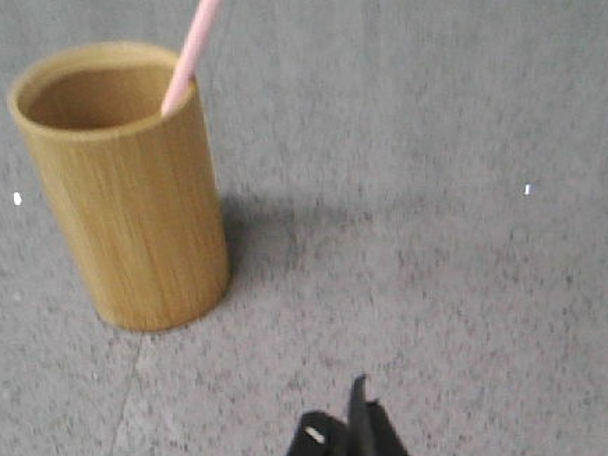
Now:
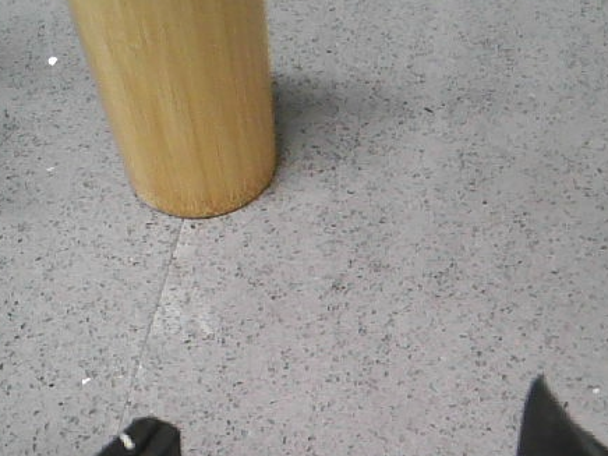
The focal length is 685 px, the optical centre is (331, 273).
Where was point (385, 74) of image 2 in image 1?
[326, 188]
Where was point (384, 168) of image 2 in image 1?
[330, 270]
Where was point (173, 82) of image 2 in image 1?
[127, 211]
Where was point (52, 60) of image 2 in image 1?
[16, 199]
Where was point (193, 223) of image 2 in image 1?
[153, 336]
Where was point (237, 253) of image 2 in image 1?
[196, 360]
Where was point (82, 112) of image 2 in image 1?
[47, 243]
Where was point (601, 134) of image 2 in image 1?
[524, 226]
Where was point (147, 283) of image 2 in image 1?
[110, 397]
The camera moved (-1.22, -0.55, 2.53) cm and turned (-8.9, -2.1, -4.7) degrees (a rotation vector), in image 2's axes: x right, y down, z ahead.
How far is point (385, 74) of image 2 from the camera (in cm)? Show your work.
Match in image 1: (326, 188)
Lens distortion: small
Corrected for the turn = (326, 188) rotated by (8.9, 2.1, 4.7) degrees = (363, 78)
Disparity in x = 363 − 385 = -22 px
Pixels from centre = 363 − 331 = 32 px
Depth = (focal length × move right − pixels from centre × move ahead) ÷ disparity = (685 × (-1.22) − 32 × 2.53) ÷ (-22) = (-835.7 − 80.96) ÷ (-22) = -916.66 ÷ (-22) = 41.7 cm
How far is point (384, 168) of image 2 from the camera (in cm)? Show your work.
Match in image 1: (330, 270)
Lens distortion: small
Corrected for the turn = (330, 270) rotated by (8.9, 2.1, 4.7) degrees = (360, 164)
Disparity in x = 360 − 384 = -24 px
Pixels from centre = 360 − 331 = 29 px
Depth = (focal length × move right − pixels from centre × move ahead) ÷ disparity = (685 × (-1.22) − 29 × 2.53) ÷ (-24) = (-835.7 − 73.37) ÷ (-24) = -909.07 ÷ (-24) = 37.9 cm
